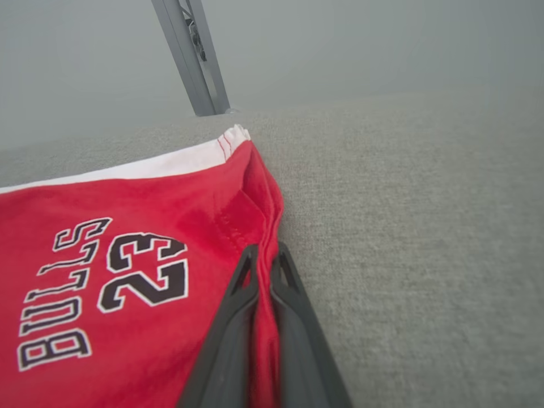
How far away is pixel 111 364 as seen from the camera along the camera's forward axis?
0.077 meters

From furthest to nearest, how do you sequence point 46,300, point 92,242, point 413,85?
point 413,85 > point 92,242 > point 46,300

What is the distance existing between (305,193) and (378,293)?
0.062 meters

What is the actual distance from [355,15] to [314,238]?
434 millimetres

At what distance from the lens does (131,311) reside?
91 mm

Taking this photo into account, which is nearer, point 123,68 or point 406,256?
point 406,256

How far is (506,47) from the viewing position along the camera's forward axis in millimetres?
427

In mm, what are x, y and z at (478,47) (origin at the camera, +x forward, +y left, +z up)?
(433, -306, 232)

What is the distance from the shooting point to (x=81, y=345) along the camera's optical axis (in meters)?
0.082

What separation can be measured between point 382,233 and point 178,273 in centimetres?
8.2

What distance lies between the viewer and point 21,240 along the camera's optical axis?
126 mm

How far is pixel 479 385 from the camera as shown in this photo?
72mm

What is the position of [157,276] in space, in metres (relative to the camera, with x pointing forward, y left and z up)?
(0.101, 0.043, -0.027)

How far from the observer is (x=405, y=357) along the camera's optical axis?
0.080 m

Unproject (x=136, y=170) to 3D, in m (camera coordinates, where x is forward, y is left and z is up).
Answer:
(0.167, 0.082, 0.020)

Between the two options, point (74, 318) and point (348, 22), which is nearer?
point (74, 318)

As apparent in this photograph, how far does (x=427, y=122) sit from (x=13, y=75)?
0.730 m

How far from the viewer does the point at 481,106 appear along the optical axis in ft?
0.615

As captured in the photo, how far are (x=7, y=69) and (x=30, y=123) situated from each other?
4.77 inches

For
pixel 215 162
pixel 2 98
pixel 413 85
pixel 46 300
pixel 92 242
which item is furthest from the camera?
pixel 2 98

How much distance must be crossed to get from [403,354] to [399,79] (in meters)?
0.501

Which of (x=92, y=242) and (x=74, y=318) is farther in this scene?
(x=92, y=242)

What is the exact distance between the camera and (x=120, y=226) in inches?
4.89
